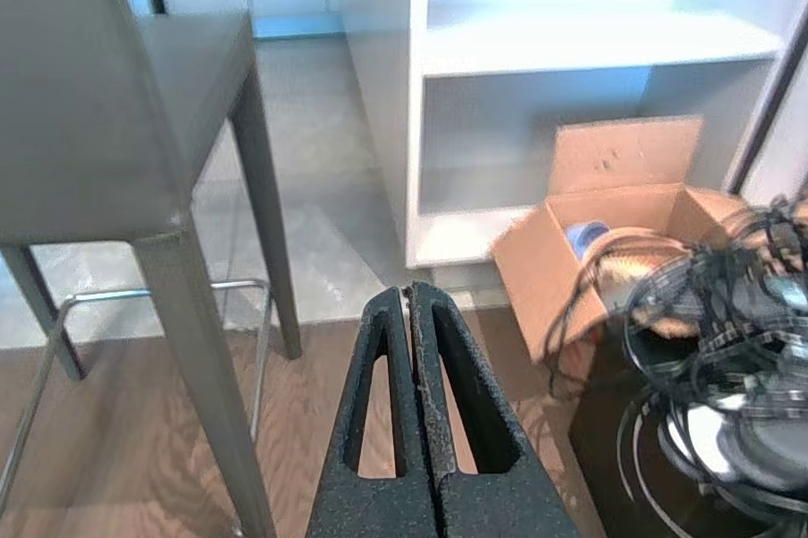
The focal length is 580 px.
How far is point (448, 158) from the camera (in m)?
1.34
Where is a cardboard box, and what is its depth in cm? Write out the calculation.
Pixel: (619, 171)
Opposite edges: (502, 279), (698, 138)
Apparent span = √((698 - 502)² + (279 - 138)²) = 241 px
Real span ≈ 40.4 cm
Depth = focal length × real span / apparent span = 580 × 40.4 / 241 = 97.2 cm
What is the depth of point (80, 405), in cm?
99.9
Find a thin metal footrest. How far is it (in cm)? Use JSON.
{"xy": [98, 296], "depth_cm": 103.1}
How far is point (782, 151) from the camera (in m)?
0.94
